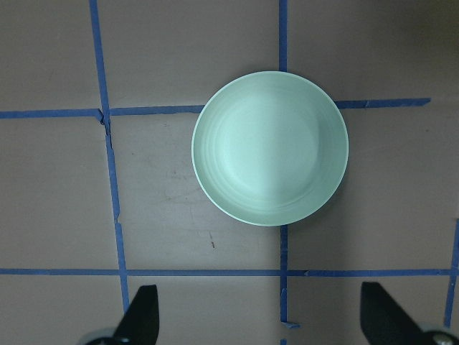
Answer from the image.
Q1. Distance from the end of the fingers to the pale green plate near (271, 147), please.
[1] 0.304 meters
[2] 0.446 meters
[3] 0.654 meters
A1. [1] 0.304 meters

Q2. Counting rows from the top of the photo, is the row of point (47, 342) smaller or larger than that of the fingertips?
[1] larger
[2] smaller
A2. [1] larger

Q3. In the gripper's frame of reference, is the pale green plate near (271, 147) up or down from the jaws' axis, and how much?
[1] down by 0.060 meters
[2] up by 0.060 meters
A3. [2] up by 0.060 meters

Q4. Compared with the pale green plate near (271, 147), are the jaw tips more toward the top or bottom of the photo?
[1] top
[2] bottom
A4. [2] bottom

